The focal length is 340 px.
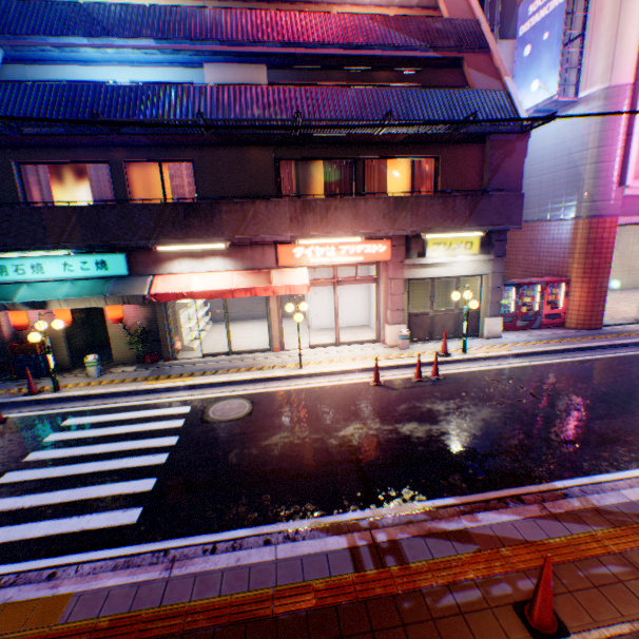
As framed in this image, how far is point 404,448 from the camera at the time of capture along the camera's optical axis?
23.4 ft

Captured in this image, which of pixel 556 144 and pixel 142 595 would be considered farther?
pixel 556 144

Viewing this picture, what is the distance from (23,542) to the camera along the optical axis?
5.27 metres

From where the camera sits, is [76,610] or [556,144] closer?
[76,610]

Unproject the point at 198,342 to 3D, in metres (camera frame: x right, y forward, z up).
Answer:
(-5.20, 14.56, -0.98)

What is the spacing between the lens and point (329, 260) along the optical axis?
12.0 metres

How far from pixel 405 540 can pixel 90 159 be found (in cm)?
1305

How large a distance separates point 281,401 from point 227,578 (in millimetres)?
5265

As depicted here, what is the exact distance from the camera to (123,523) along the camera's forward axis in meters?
5.54

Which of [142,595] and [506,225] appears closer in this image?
[142,595]

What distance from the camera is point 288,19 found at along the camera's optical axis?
11814 millimetres

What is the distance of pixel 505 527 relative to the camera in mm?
4884

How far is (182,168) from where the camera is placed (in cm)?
1131

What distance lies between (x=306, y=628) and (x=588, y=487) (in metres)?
5.26

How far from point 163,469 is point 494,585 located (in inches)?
233

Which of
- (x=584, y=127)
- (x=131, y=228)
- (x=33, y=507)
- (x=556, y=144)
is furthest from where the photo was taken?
(x=556, y=144)

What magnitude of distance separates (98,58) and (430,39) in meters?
11.6

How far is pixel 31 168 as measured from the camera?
1072cm

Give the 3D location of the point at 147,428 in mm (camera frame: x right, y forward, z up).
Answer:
(-4280, 8396, -2709)

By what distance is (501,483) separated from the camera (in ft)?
19.8

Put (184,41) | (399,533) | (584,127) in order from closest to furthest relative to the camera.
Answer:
(399,533) < (184,41) < (584,127)

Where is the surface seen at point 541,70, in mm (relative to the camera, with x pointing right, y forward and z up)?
(8950, 13551, 10058)

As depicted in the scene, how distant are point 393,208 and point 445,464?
7.75m
